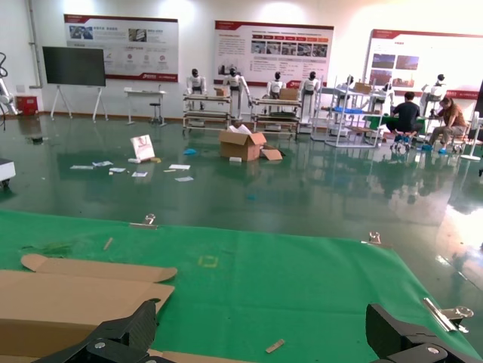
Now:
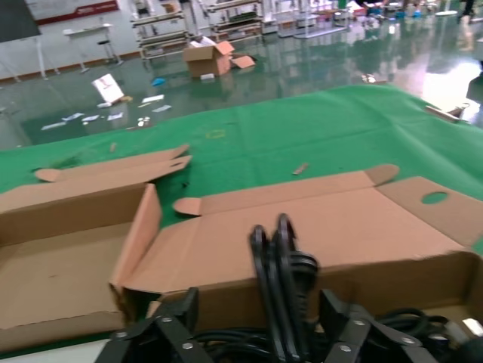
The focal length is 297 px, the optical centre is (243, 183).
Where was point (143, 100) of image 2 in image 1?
[170, 166]
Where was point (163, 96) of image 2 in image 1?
[189, 167]
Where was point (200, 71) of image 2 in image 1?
[230, 153]
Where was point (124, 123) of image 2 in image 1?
[145, 184]
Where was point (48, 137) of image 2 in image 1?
[73, 177]
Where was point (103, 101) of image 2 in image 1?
[134, 157]
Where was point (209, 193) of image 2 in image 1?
[173, 349]
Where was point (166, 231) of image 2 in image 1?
out of view
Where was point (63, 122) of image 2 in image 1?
[92, 167]
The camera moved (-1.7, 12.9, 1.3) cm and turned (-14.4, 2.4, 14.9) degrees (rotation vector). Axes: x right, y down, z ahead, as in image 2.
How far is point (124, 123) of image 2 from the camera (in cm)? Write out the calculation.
Same point in image 1: (145, 184)
Lens distortion: small
Corrected for the turn = (145, 184) rotated by (14.4, -2.4, -14.9) degrees = (123, 136)
Parallax in y = 136 − 123 = 13 px
Pixels from centre = 136 − 183 = -47 px
Depth = (focal length × move down − pixels from centre × move ahead) ÷ parallax = (297 × 12.9 − (-47) × 1.3) ÷ 13 = (3831.3 − (-61.1)) ÷ 13 = 3892.4 ÷ 13 = 299.4 cm
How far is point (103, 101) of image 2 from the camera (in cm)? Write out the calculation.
Same point in image 1: (134, 157)
Lens distortion: small
Corrected for the turn = (134, 157) rotated by (14.4, -2.4, -14.9) degrees = (101, 111)
Parallax in y = 111 − 101 = 10 px
Pixels from centre = 111 − 183 = -72 px
Depth = (focal length × move down − pixels from centre × move ahead) ÷ parallax = (297 × 12.9 − (-72) × 1.3) ÷ 10 = (3831.3 − (-93.6)) ÷ 10 = 3924.9 ÷ 10 = 392.5 cm
